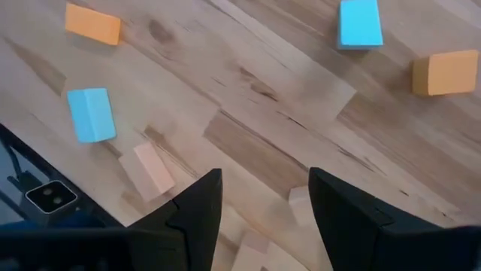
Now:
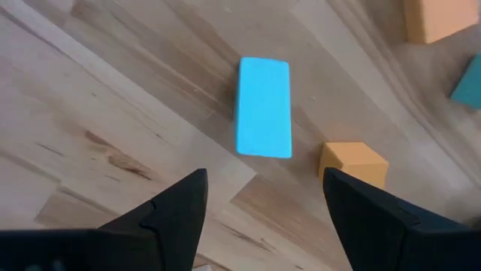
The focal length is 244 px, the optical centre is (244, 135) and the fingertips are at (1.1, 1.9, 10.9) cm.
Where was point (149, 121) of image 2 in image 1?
[280, 57]
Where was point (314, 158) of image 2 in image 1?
[407, 75]
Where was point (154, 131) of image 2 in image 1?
[282, 63]
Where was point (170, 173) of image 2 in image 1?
[290, 95]
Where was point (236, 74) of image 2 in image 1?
[337, 13]
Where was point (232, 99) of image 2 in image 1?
[335, 31]
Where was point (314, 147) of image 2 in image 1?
[406, 64]
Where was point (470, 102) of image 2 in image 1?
out of view
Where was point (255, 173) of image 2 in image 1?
[355, 91]
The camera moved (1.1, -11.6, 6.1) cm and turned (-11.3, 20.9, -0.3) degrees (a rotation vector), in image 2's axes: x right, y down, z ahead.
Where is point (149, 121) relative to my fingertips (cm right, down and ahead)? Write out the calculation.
In image 1: (280, 57)
Lens distortion: small
With the camera's turn undone = (280, 57) rotated by (11.3, -20.9, 0.3) degrees = (189, -2)
Shift in y = -2 - 121 = -123 px
Pixels from centre = -2 - 135 = -137 px
Depth = (focal length · move down - pixels from centre · move ahead) / shift = (244 · (-11.6) - (-137) · 6.1) / (-123) = (-2830.4 - (-835.7)) / (-123) = -1994.7 / (-123) = 16.2 cm
Right of the camera = (x - centre x) · depth / focal length = (149 - 244) · 16.2 / 244 = -6.3 cm
Down from the camera = (y - centre y) · depth / focal length = (121 - 135) · 16.2 / 244 = -0.9 cm
Offset = (right, down, depth) - fingertips = (-6.3, -0.9, 16.2) - (1.1, 1.9, 10.9) = (-7.4, -2.8, 5.3) cm
Between the fingers? no
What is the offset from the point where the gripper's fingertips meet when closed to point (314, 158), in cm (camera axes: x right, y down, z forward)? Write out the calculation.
In image 1: (407, 75)
Lens distortion: small
With the camera's turn undone = (407, 75) rotated by (11.3, -20.9, 0.3) degrees = (306, 35)
Shift in y = 35 - 158 = -123 px
Pixels from centre = 35 - 135 = -100 px
Depth = (focal length · move down - pixels from centre · move ahead) / shift = (244 · (-11.6) - (-100) · 6.1) / (-123) = (-2830.4 - (-610)) / (-123) = -2220.4 / (-123) = 18.1 cm
Right of the camera = (x - centre x) · depth / focal length = (314 - 244) · 18.1 / 244 = 5.2 cm
Down from the camera = (y - centre y) · depth / focal length = (158 - 135) · 18.1 / 244 = 1.7 cm
Offset = (right, down, depth) - fingertips = (5.2, 1.7, 18.1) - (1.1, 1.9, 10.9) = (4.1, -0.2, 7.2) cm
Between the fingers? no
